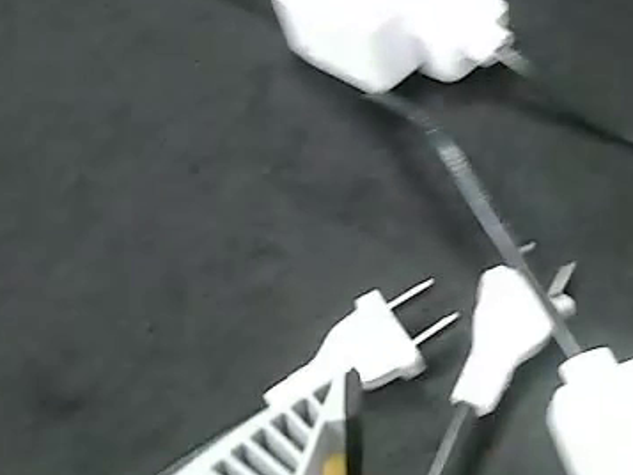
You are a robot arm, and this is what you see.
Looking at this photo, what's the depth of pixel x=0, y=378?
Options: 23.0 centimeters | 46.6 centimeters
Answer:
23.0 centimeters
Looking at this photo, what's the depth of pixel x=112, y=307?
Options: 36.2 centimeters | 23.8 centimeters | 54.9 centimeters | 83.4 centimeters
Answer:
23.8 centimeters
How far is pixel x=41, y=474 located from the white outlet socket located at x=619, y=454?
Options: 14.3 centimeters | 50.5 centimeters | 26.8 centimeters | 7.6 centimeters
Answer:
14.3 centimeters
How far does the white outlet socket located at x=619, y=454 lie from the point of view of this shot?
Options: 10.5 centimeters | 47.1 centimeters | 17.4 centimeters | 28.6 centimeters
Answer:
17.4 centimeters
Estimate the camera's range to pixel x=575, y=29.
Options: 27.4 centimeters | 53.4 centimeters
Answer:
27.4 centimeters
Quick check: how far is pixel x=6, y=412 from pixel x=616, y=158?
Options: 41.4 centimeters | 18.9 centimeters | 8.6 centimeters | 3.9 centimeters
Answer:
18.9 centimeters
Given pixel x=20, y=139 and pixel x=6, y=412, return the one farther from the camera.
Options: pixel x=20, y=139 | pixel x=6, y=412
Answer:
pixel x=20, y=139
how far away is pixel x=616, y=158 from the camera in this shot
Options: 13.5 centimeters | 24.1 centimeters | 43.2 centimeters
Answer:
24.1 centimeters
